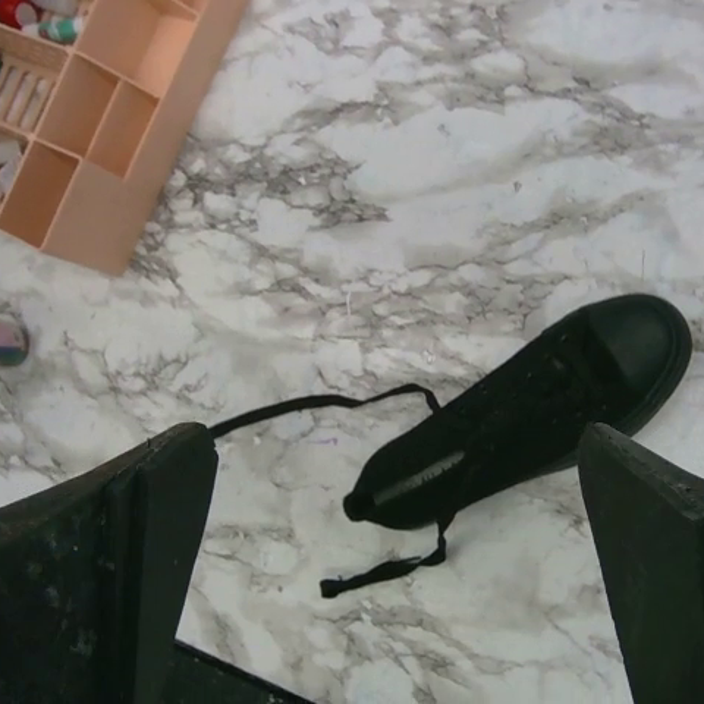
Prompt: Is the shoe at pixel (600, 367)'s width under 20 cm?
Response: Yep.

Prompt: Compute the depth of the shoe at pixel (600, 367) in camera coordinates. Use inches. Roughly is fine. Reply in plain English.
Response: Seen from the camera, the shoe at pixel (600, 367) lies at a depth of 16 in.

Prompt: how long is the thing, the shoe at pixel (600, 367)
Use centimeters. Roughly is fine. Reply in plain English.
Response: The longest visible dimension of the shoe at pixel (600, 367) is 24 cm.

